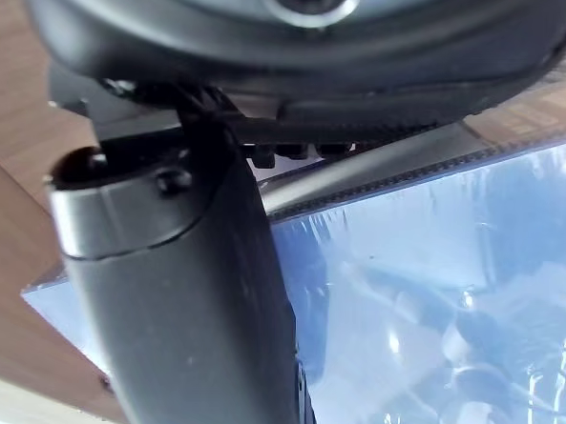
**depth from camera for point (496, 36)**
Depth: 5.0 centimetres.

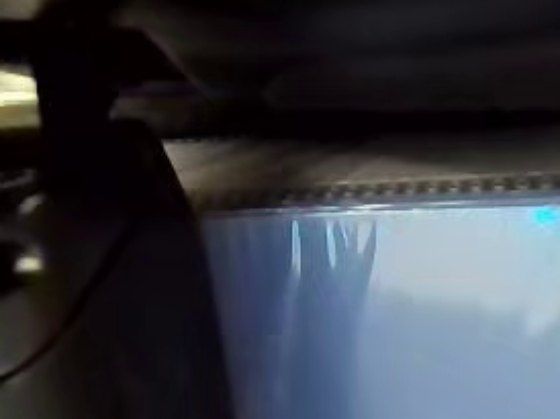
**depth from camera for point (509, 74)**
Depth: 6.8 centimetres.

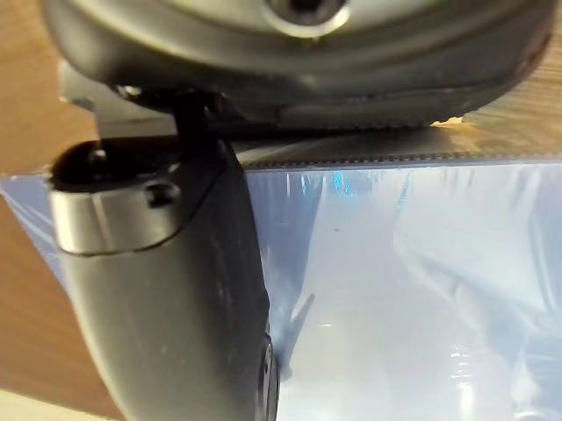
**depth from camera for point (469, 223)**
Depth: 7.9 centimetres.

